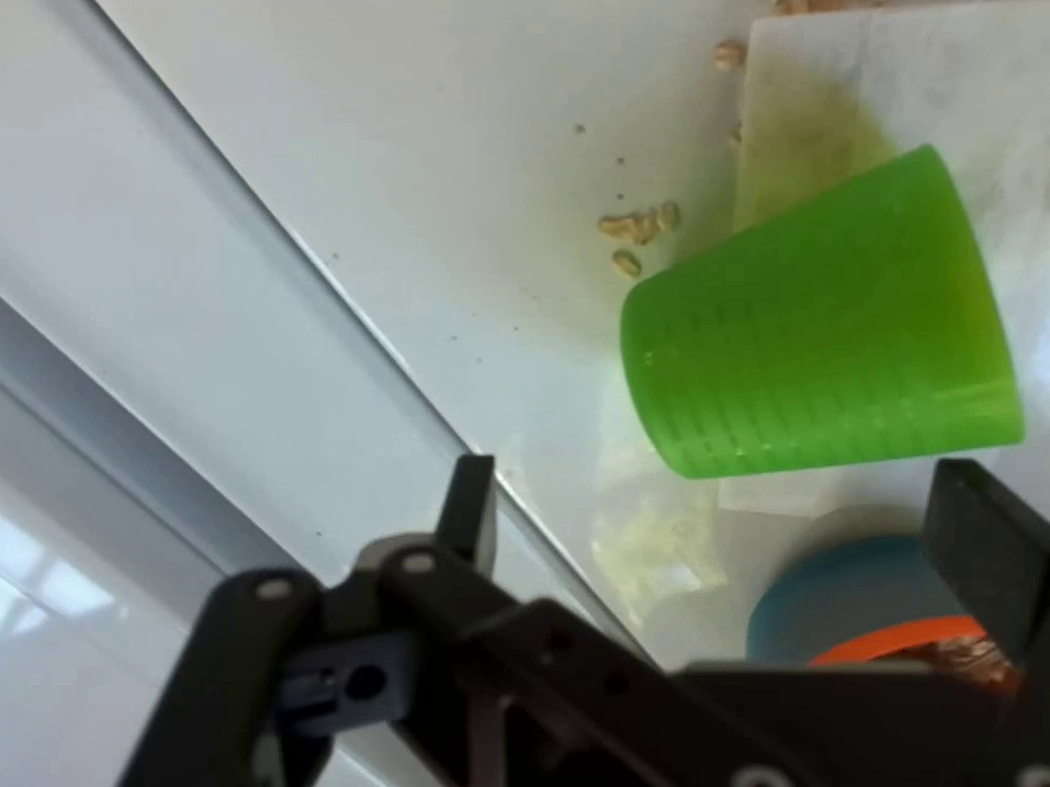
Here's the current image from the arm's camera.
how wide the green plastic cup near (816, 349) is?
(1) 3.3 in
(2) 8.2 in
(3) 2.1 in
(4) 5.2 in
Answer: 1
